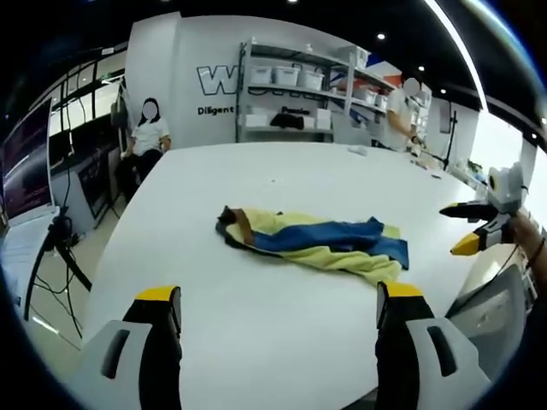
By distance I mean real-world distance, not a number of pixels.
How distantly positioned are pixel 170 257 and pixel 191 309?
0.12 meters

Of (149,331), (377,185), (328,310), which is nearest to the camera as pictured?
(149,331)

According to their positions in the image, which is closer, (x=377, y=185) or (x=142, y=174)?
(x=377, y=185)

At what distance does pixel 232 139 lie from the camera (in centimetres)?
251.7

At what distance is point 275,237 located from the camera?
0.32 m

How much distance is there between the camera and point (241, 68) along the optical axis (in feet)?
6.43

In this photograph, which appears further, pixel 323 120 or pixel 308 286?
pixel 323 120

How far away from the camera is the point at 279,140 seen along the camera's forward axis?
258.3 cm

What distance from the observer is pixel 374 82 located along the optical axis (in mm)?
2400

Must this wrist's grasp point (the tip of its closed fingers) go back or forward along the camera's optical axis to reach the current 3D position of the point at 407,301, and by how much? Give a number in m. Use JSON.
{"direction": "back", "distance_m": 0.062}

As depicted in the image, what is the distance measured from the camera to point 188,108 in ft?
6.71

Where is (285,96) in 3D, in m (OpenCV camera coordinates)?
(0.133, -1.710, 2.470)

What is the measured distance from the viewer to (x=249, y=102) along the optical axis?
2.34 metres

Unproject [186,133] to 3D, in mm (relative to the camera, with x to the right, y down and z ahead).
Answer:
(-1292, -1023, 2213)

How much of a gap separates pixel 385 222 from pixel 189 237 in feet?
1.59

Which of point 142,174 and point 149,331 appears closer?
point 149,331

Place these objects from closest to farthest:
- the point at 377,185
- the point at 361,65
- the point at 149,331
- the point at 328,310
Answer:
the point at 149,331
the point at 328,310
the point at 377,185
the point at 361,65

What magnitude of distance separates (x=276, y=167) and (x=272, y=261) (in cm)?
47.2

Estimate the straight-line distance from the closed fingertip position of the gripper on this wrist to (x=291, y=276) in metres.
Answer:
0.17

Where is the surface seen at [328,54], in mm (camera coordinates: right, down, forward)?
(872, -2573, 2192)

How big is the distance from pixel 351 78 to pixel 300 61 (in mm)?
869

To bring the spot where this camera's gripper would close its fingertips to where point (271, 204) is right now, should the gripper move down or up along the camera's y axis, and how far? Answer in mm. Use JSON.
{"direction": "up", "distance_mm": 53}

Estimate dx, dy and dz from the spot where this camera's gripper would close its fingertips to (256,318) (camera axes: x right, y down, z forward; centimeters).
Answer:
(-2.6, 10.5, 9.0)

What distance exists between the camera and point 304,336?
192mm

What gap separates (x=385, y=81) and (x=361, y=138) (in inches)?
74.42

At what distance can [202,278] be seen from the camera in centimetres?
26.0

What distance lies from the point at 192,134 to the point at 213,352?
266.5 cm
